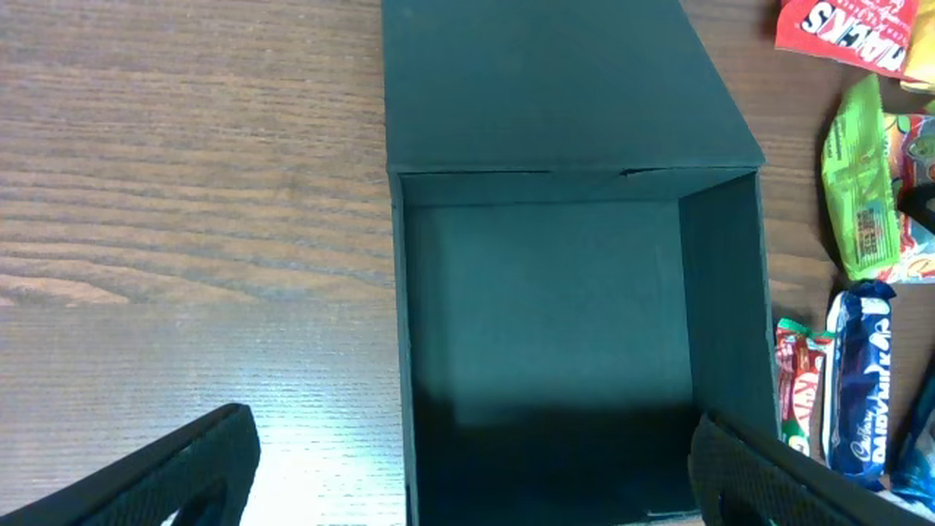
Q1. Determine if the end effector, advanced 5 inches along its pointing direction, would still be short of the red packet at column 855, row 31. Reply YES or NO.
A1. YES

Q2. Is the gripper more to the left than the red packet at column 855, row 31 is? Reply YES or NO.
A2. YES

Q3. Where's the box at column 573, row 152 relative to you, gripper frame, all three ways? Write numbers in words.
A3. Right two inches, up one inch, forward seven inches

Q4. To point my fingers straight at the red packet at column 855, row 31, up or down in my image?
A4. Up

